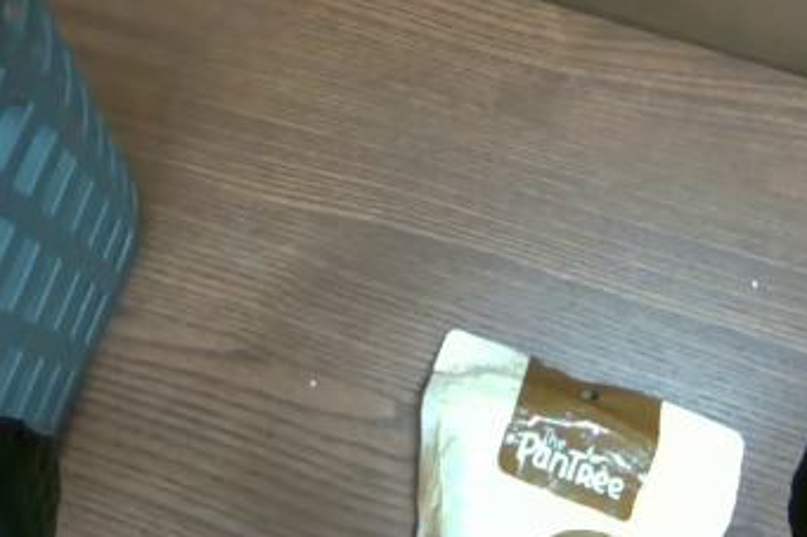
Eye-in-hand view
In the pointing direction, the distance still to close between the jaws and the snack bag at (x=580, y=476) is 19.2 centimetres.
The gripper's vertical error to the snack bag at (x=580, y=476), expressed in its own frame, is 20.3 centimetres down.
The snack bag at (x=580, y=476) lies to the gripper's right.
